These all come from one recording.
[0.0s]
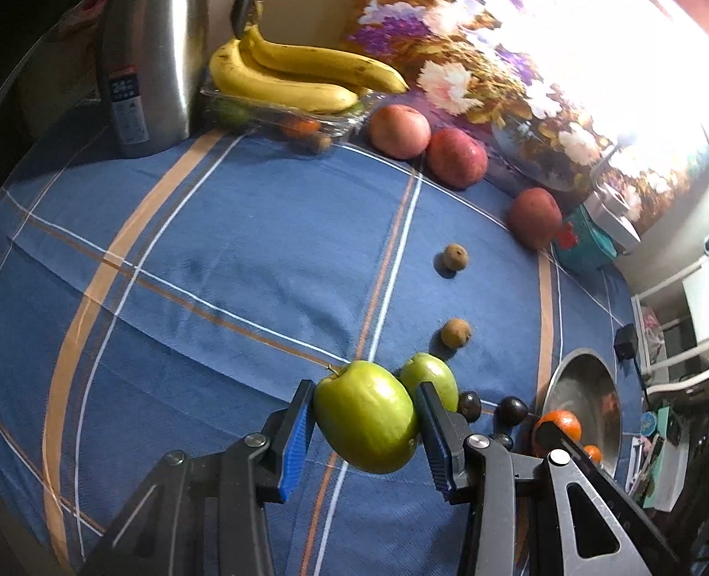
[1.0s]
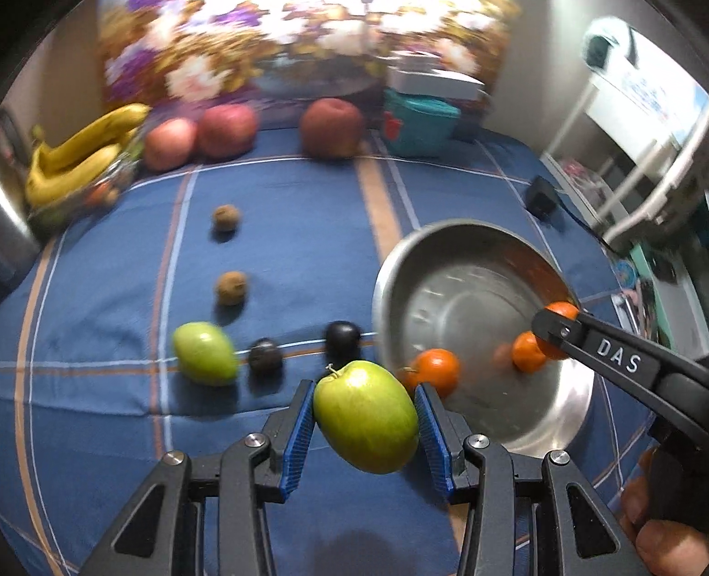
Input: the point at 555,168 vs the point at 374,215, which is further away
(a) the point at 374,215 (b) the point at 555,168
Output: (b)
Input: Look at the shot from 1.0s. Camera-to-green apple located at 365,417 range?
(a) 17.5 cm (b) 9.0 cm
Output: (b)
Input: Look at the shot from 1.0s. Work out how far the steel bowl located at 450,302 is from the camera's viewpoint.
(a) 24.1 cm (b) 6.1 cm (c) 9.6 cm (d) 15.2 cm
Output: (a)
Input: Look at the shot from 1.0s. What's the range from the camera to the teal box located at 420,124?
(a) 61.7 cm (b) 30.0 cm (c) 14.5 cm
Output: (b)
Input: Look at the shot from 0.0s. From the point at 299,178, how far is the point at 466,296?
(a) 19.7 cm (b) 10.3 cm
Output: (a)
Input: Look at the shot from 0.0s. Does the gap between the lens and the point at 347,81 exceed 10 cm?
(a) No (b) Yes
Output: (b)
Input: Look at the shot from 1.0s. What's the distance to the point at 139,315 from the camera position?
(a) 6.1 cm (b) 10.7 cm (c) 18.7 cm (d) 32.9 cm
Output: (c)
